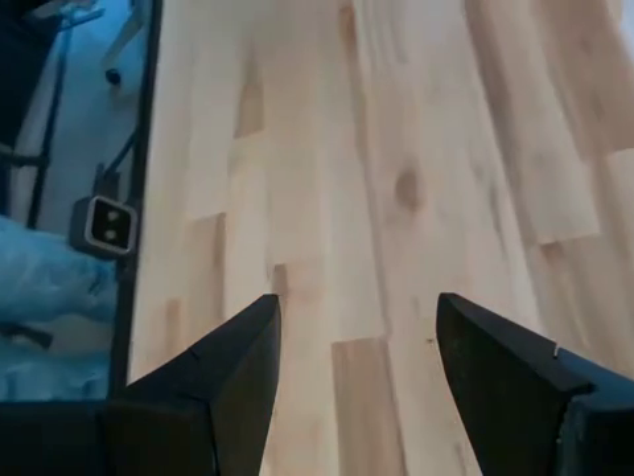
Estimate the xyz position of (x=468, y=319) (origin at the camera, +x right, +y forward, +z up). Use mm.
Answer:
(31, 87, -17)

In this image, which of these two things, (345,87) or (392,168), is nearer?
(392,168)

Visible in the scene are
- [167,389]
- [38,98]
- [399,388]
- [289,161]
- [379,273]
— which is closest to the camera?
[167,389]

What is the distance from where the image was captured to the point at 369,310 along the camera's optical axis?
11.42 inches

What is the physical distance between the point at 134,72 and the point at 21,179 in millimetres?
769

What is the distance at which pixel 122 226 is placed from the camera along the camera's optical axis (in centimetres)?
38.2

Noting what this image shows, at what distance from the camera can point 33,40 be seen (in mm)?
2244

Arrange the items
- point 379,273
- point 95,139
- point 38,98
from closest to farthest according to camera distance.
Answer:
point 379,273 < point 95,139 < point 38,98

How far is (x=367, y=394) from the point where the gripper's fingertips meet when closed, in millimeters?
184

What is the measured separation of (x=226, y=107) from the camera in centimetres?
40.9

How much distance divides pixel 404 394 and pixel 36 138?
8.098 feet

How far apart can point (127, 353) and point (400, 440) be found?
0.782 ft

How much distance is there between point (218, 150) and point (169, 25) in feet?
0.664

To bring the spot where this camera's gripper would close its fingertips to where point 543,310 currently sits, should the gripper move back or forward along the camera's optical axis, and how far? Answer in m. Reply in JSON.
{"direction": "forward", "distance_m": 0.137}

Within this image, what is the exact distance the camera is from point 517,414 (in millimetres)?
70

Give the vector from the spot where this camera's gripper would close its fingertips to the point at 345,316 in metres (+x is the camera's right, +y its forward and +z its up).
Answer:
(0.007, 0.186, -0.035)

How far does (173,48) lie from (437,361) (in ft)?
1.391

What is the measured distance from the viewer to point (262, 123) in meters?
0.384

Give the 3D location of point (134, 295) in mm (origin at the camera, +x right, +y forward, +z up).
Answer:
(-162, 382, -51)

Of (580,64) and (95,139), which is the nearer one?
(580,64)

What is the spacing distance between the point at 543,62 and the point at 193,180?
29.8 centimetres

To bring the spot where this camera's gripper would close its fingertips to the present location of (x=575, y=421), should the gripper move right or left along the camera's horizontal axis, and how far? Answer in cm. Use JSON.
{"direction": "right", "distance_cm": 2.2}

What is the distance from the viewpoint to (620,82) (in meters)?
0.268

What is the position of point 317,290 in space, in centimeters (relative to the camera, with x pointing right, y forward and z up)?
(0.1, 31.0, -3.8)

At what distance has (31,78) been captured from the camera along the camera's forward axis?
2.230 m

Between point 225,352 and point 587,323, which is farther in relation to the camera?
point 587,323

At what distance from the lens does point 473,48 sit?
12.57 inches
